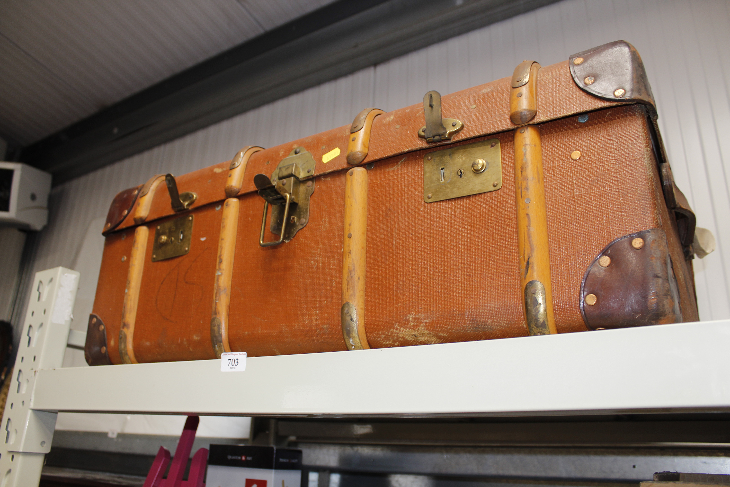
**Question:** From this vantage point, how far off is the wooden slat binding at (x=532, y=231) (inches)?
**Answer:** ~28.9 inches.

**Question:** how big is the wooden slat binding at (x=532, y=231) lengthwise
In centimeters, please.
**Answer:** ~25.3 centimeters.

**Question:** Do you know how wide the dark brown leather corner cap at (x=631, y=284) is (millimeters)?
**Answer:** ~126 millimeters.

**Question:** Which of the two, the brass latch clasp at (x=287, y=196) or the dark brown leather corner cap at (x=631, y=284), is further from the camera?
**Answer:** The brass latch clasp.

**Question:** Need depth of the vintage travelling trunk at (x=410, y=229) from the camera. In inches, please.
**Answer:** ~33.1 inches.

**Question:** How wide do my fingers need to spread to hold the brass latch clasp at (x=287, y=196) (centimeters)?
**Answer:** ~9.3 centimeters.

